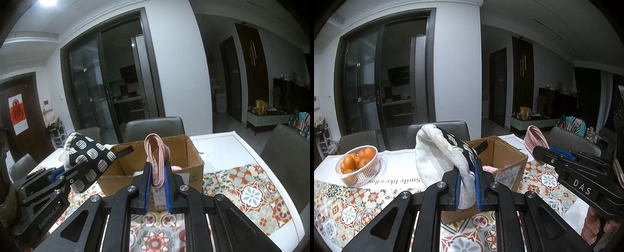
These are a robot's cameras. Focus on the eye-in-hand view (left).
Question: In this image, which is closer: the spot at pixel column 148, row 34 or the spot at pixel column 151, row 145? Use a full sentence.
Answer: Looking at the spot at pixel column 148, row 34 and the spot at pixel column 151, row 145, the camera sits closer to the spot at pixel column 151, row 145.

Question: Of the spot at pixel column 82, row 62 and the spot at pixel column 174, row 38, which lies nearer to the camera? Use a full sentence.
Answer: Between the spot at pixel column 82, row 62 and the spot at pixel column 174, row 38, the lens is nearest to the spot at pixel column 174, row 38.

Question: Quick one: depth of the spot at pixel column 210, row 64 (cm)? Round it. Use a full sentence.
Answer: Seen from the camera, the spot at pixel column 210, row 64 lies at a depth of 280 cm.

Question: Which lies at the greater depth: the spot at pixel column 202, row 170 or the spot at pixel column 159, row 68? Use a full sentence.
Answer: Checking the spot at pixel column 202, row 170 against the spot at pixel column 159, row 68, the farther from the camera turns out to be the spot at pixel column 159, row 68.

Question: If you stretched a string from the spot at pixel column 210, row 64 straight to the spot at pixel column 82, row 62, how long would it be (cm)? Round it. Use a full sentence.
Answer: Between the spot at pixel column 210, row 64 and the spot at pixel column 82, row 62, the distance is 319 cm.

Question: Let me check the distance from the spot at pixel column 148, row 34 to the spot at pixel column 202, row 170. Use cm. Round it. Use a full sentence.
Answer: A string stretched from the spot at pixel column 148, row 34 to the spot at pixel column 202, row 170 would measure 152 cm.

